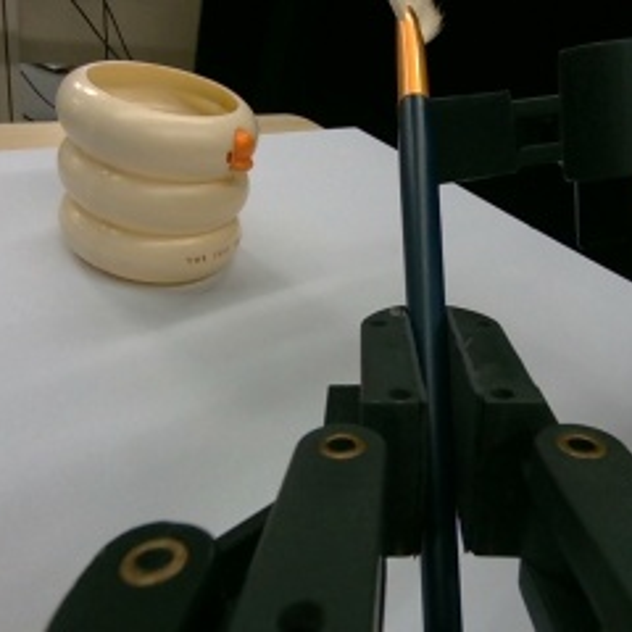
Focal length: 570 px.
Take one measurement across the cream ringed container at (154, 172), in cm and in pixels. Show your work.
Physical size: about 13.2 cm
Opposite edges: (156, 64), (156, 283)
Size in the image = 283 - 64 = 219 px
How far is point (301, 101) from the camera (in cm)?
142.0
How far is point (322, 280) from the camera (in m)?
0.388
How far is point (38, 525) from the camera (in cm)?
19.9
